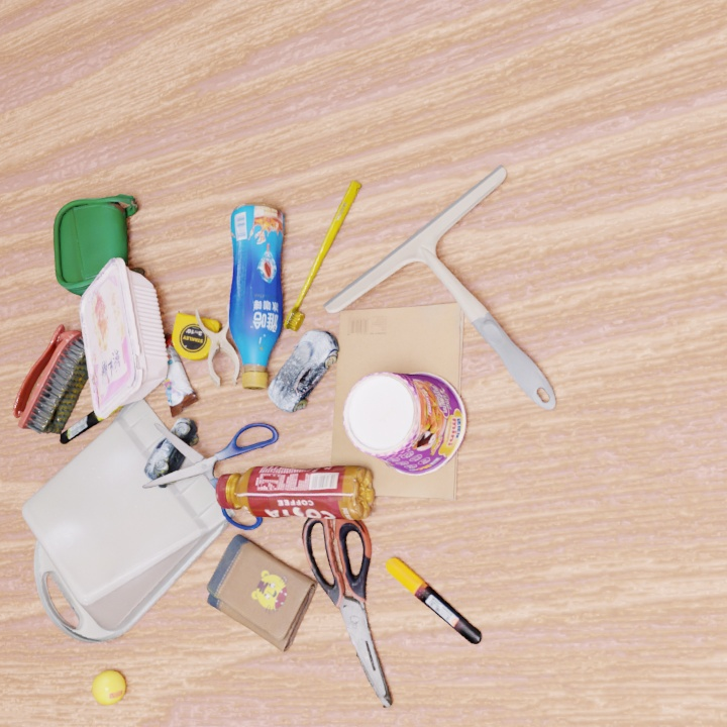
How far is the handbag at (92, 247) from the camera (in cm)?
123.5
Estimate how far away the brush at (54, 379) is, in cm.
123.4
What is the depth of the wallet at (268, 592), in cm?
104.7
